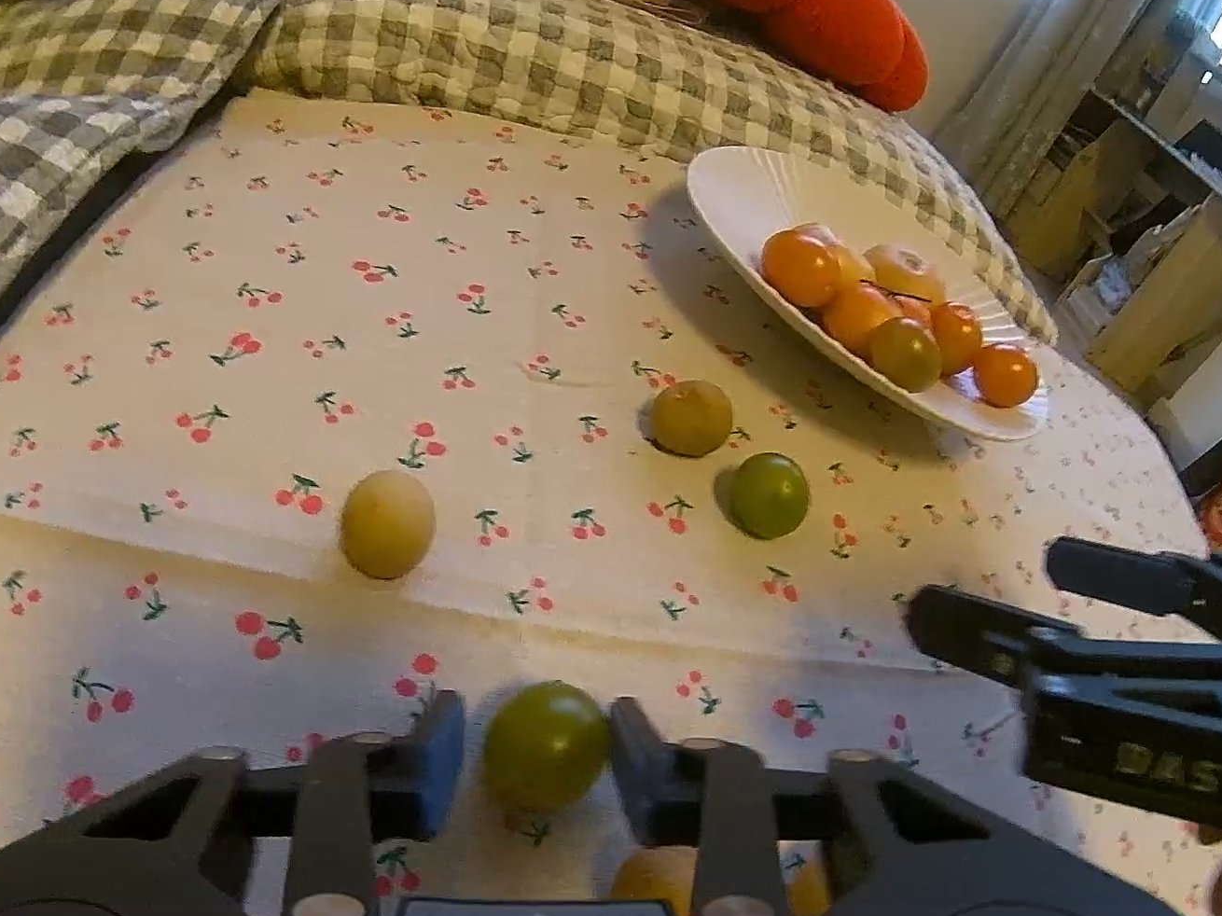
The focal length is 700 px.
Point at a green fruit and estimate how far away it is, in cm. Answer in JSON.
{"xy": [770, 494], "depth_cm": 21.7}
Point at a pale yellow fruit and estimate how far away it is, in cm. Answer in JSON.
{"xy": [386, 524], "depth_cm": 17.4}
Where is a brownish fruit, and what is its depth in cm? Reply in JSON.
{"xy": [692, 416], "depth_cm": 22.8}
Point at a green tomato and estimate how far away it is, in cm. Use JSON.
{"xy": [546, 744], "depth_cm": 14.3}
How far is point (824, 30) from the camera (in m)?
0.38
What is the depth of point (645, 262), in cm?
30.4
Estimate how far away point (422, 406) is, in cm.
22.2
